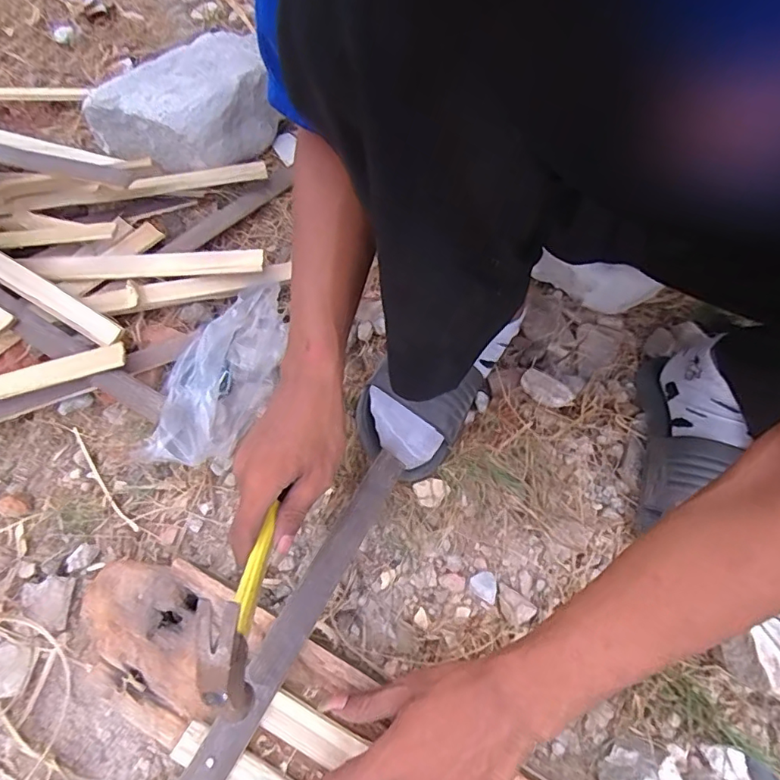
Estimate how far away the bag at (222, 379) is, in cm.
50.5
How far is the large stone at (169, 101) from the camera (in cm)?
64.5
